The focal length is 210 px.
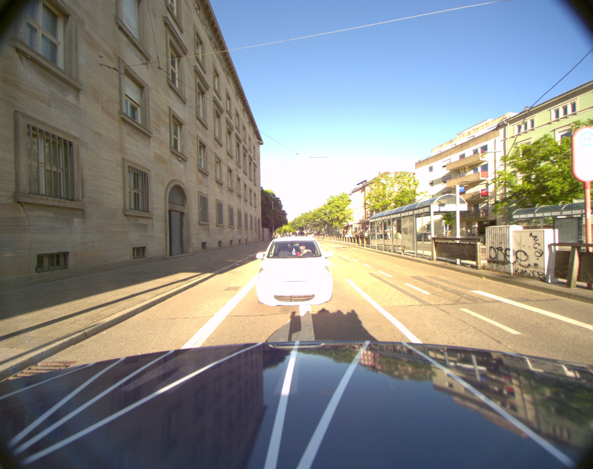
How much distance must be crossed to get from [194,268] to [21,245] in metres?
5.15

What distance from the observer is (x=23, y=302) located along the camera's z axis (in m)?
4.98

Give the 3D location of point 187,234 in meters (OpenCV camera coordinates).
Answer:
(-7.44, -0.16, 14.10)

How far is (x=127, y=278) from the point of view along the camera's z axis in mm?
7657

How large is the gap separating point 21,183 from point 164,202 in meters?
5.99

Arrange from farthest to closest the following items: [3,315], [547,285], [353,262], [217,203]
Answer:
[217,203] > [353,262] > [547,285] > [3,315]

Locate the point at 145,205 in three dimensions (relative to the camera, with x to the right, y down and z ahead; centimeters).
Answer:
(-742, -155, 1017)

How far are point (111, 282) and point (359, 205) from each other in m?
65.3

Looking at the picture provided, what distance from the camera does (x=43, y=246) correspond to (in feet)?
19.9

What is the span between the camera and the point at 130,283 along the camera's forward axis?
22.7ft

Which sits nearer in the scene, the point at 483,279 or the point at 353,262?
the point at 483,279

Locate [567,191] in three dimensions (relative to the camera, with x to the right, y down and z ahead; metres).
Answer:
(25.30, -4.23, 19.54)

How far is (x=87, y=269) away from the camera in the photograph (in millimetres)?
7313

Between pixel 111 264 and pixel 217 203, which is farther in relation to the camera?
pixel 217 203

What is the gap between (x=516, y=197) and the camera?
2280 centimetres

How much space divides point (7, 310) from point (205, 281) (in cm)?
424

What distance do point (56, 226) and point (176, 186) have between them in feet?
22.4

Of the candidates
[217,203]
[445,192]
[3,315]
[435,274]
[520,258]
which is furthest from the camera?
[445,192]

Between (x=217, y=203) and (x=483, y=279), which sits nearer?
(x=483, y=279)

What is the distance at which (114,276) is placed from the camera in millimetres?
7803

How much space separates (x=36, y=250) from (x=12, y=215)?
3.50 feet

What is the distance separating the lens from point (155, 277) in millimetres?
7816

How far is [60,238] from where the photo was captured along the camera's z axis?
257 inches
